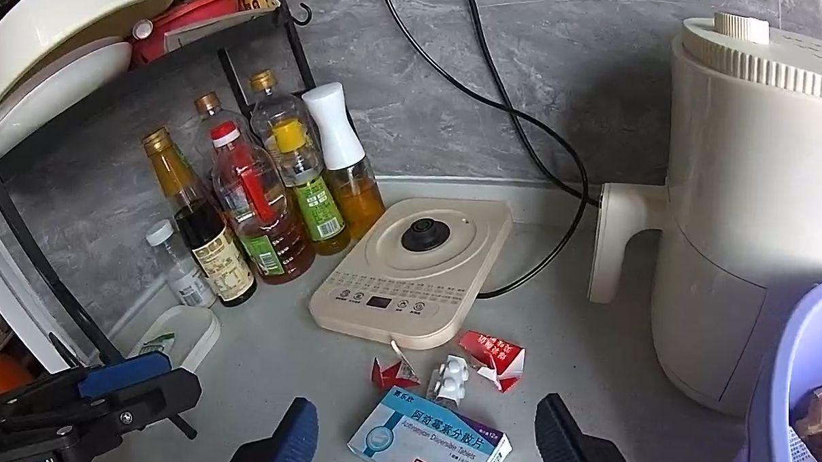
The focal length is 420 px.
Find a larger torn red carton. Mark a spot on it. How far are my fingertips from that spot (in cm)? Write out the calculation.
Where the fingertips would meet: pixel (428, 407), depth ≈ 12.9 cm
Larger torn red carton: pixel (501, 358), depth ≈ 34.7 cm
Ahead = object depth − fingertip depth = 34.7 − 12.9 = 21.8 cm
Right of the fingertips ≈ 6.4 cm
Down from the fingertips ≈ 1.9 cm
Total distance = √(ahead² + right² + down²) = √(21.8² + 6.4² + 1.9²) = 22.8 cm
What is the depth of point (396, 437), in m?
0.302
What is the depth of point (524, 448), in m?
0.293
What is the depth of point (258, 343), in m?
0.454
